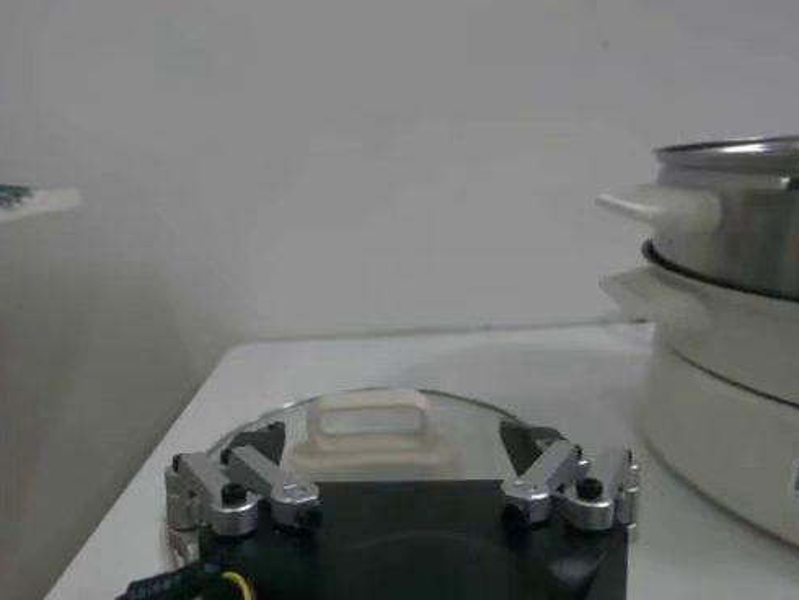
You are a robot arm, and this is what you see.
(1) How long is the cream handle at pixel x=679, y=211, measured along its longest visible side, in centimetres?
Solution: About 7.6 centimeters, I think.
